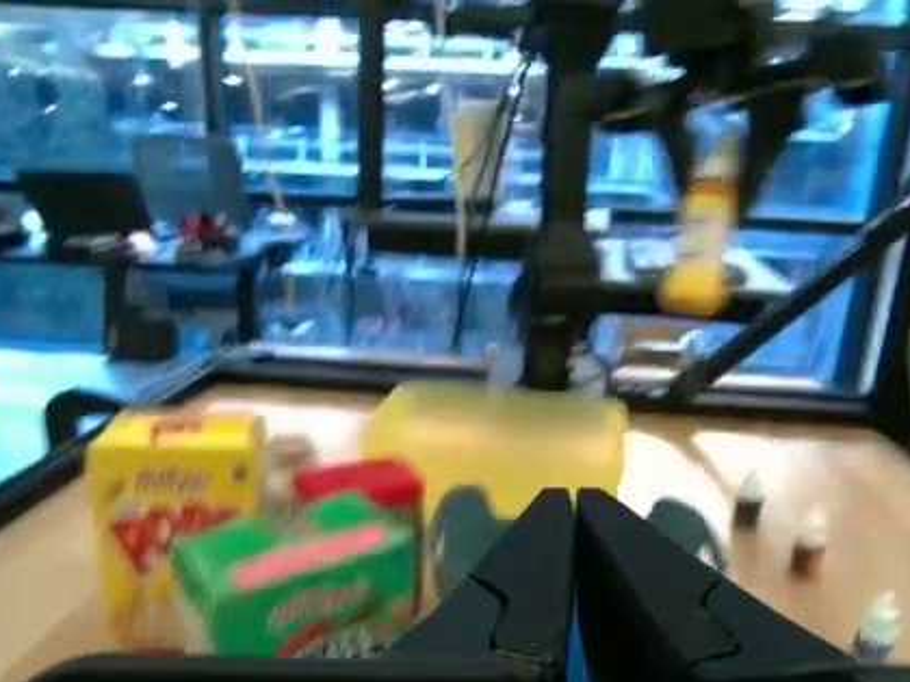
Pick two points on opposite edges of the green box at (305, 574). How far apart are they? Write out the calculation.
True size ≈ 8.0 cm
Edge pixels: (174, 574), (414, 574)
Size in the image = 414 - 174 = 240 px
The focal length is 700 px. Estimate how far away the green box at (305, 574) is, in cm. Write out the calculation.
Distance = focal length · true size / size in the image = 700 · 8.0 / 240 = 23.3 cm
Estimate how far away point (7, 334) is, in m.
3.602
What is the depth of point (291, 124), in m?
3.406
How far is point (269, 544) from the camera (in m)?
0.233
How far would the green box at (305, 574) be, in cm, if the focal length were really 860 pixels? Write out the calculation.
Distance = focal length · true size / size in the image = 860 · 8.0 / 240 = 28.7 cm
